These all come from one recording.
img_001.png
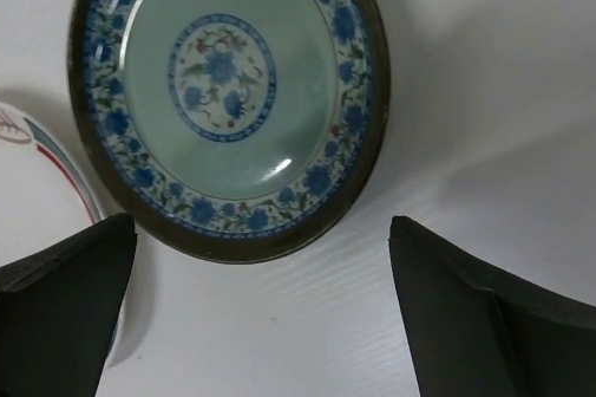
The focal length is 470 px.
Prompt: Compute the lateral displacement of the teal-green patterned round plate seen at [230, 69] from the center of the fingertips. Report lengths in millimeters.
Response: Left 14 mm

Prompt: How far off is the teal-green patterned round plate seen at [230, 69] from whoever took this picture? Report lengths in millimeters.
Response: Approx. 193 mm

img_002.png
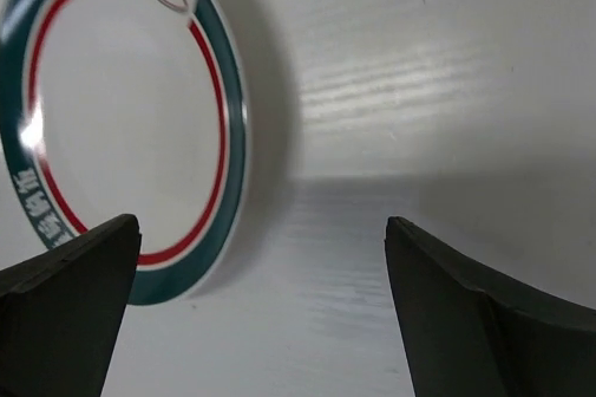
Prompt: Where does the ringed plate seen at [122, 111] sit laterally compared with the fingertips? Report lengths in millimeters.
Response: Left 70 mm

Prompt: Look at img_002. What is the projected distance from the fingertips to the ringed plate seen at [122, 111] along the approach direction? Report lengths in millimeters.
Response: Approx. 82 mm

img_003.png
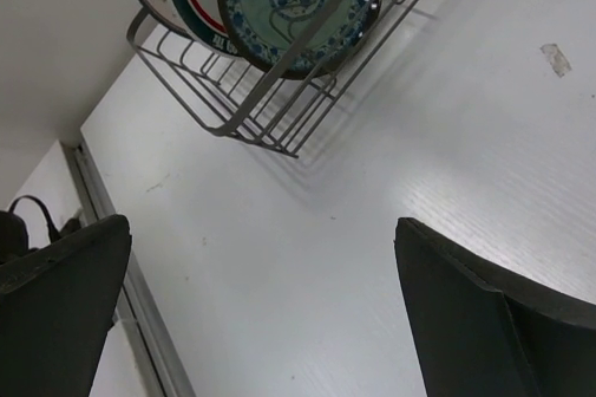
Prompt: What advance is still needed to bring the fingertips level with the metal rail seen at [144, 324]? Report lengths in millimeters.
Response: Approx. 97 mm

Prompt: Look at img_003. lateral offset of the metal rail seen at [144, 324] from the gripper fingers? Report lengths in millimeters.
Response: Left 130 mm

